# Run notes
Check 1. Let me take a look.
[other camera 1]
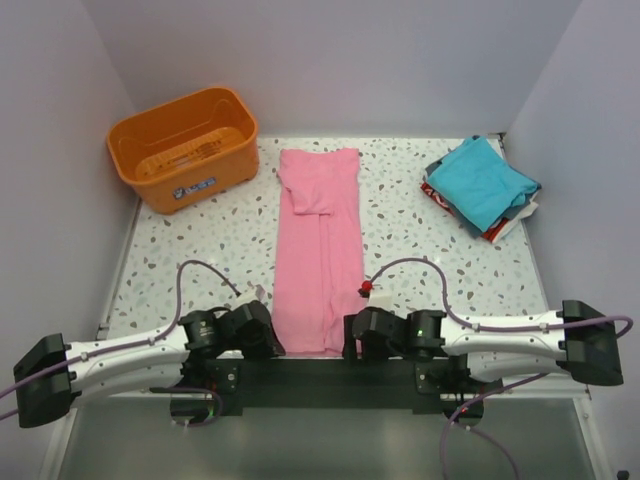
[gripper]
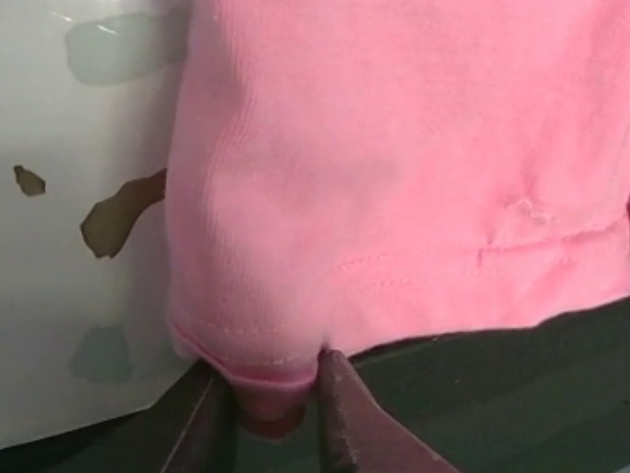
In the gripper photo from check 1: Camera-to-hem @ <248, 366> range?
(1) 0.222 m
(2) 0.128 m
(2)
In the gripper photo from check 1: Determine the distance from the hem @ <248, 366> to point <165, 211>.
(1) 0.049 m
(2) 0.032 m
(2)
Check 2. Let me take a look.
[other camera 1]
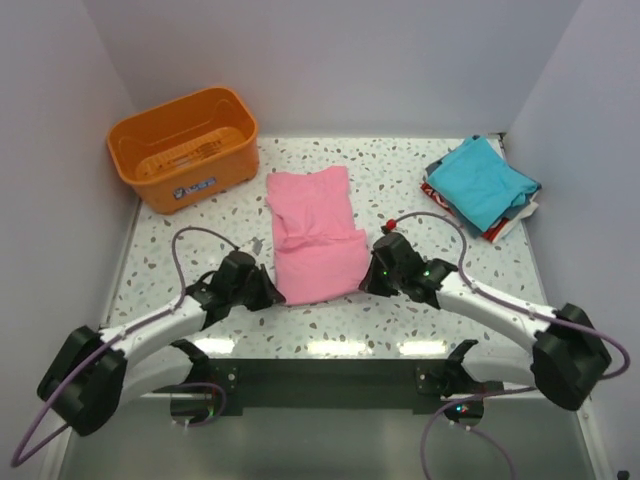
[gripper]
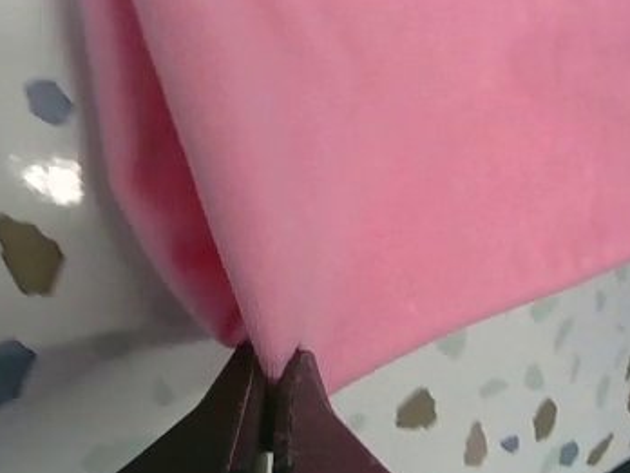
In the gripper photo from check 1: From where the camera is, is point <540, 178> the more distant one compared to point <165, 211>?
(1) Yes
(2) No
(1)
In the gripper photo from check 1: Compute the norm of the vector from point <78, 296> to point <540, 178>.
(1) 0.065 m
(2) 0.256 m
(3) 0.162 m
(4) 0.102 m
(4)
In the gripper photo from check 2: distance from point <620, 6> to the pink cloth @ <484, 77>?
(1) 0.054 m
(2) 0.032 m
(1)
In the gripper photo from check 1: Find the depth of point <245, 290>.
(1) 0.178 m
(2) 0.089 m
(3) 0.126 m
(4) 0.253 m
(3)
